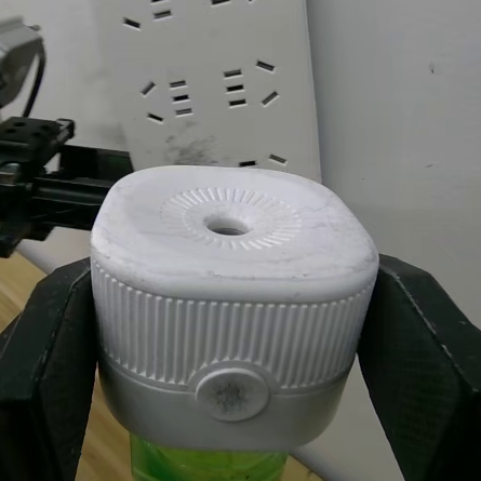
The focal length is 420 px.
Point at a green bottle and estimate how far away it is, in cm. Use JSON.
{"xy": [154, 464], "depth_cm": 8.9}
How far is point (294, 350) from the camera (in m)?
0.071
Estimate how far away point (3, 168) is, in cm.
20.2
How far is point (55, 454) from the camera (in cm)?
6.4
